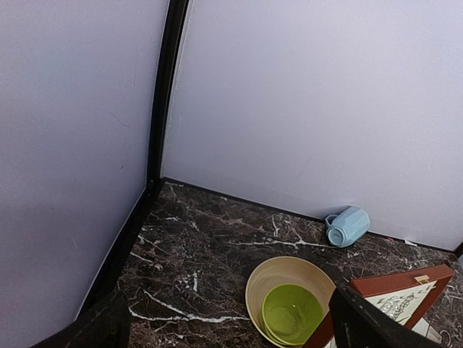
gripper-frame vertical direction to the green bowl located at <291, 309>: down
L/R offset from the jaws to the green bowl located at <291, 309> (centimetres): right by 11.4
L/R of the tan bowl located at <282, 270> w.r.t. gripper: right
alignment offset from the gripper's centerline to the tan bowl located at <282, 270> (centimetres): right by 11.0; down by 27.3
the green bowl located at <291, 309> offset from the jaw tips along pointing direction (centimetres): 19.3
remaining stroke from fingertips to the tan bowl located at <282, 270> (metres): 0.284
